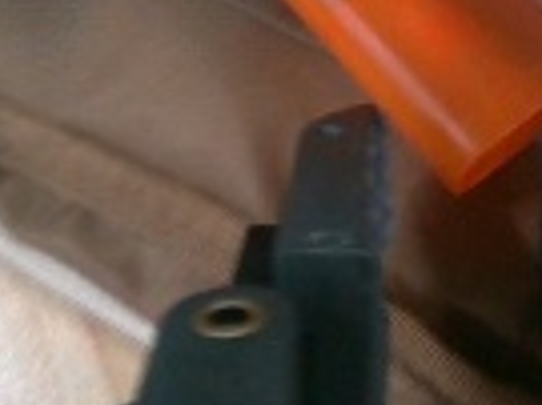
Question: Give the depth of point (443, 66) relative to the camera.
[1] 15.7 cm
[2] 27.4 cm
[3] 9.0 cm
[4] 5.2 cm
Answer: [3]

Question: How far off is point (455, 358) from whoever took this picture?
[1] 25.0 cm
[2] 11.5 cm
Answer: [2]

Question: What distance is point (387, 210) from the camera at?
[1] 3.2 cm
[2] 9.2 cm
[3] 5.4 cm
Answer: [2]

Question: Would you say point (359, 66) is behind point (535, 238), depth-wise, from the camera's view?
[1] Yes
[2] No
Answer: [2]

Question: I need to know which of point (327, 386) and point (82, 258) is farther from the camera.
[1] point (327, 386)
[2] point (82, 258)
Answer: [2]

